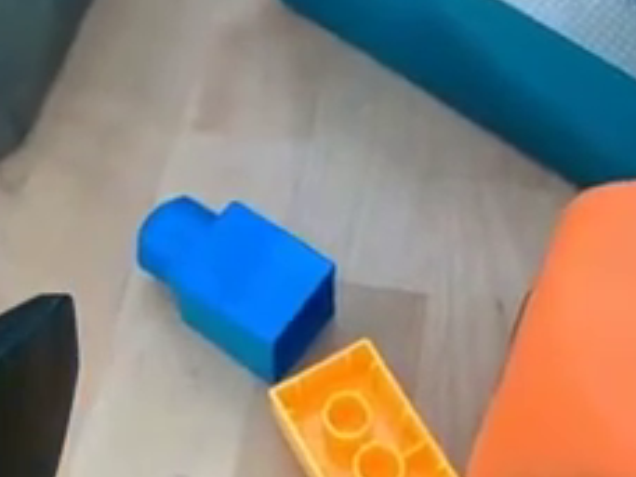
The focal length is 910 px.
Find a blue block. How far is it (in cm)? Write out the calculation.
Pixel: (232, 277)
Edge pixels: (149, 212), (316, 334)
Span in pixels = √((316 - 149)² + (334 - 212)²) = 207 px
True span ≈ 6.2 cm
Distance = focal length · true span / span in pixels = 910 · 6.2 / 207 = 27.3 cm
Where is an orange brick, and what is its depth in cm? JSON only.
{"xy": [375, 470], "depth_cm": 24.0}
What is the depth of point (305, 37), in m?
0.350
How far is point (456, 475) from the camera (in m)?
0.255
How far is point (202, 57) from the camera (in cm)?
34.5
